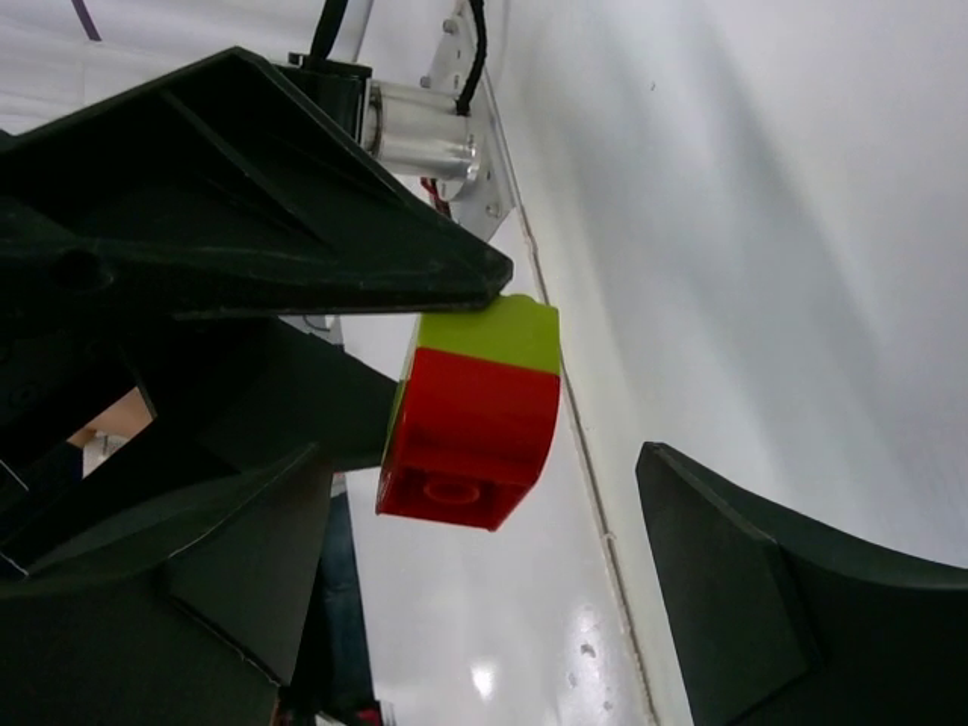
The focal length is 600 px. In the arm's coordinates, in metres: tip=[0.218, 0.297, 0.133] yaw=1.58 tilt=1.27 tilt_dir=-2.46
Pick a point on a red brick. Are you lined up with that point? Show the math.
Red brick: pixel (462, 431)
Spot straight below the gripper: (841, 425)
Offset right in the image ≈ 0.023 m (measured parallel to the ground, though from here the point appears left of the landing spot)
Offset up in the image ≈ 0.010 m
Image right, in the arm's axes = (cos(yaw), sin(yaw)) = (cos(1.58), sin(1.58)) = (-0.009, 1.000)
Image up, in the arm's axes = (-sin(yaw), cos(yaw)) = (-1.000, -0.009)
Move = offset right * image right + offset up * image up = 0.023 * (-0.009, 1.000) + 0.010 * (-1.000, -0.009) = (-0.010, 0.023) m
Goal = tip + move = (0.218, 0.297) + (-0.010, 0.023) = (0.208, 0.320) m
Distance to move = sqrt((-0.010)^2 + 0.023^2) = 0.025 m
Lined up (within 0.02 m)? 0.025 >= 0.02, so no
